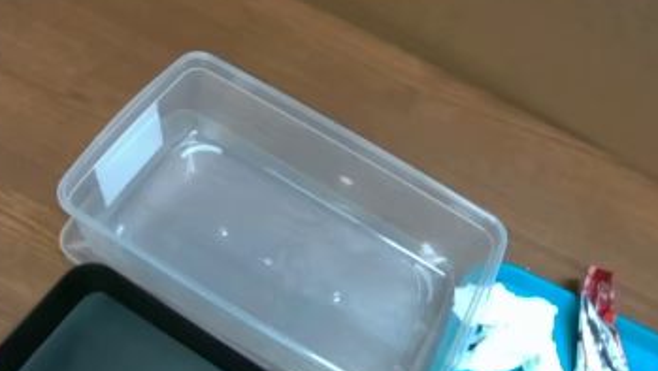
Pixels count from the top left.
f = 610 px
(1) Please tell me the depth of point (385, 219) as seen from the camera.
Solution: It's 0.574 m away.
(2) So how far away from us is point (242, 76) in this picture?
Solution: Somewhere near 0.531 m.
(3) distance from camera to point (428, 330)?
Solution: About 0.544 m.
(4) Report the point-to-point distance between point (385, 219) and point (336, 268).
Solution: Roughly 0.065 m.
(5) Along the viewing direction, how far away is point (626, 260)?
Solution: Point (626, 260) sits about 0.642 m away.
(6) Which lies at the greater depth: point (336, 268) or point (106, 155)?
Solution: Point (336, 268), I'd say.
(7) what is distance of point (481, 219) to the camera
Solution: The depth is 0.503 m.
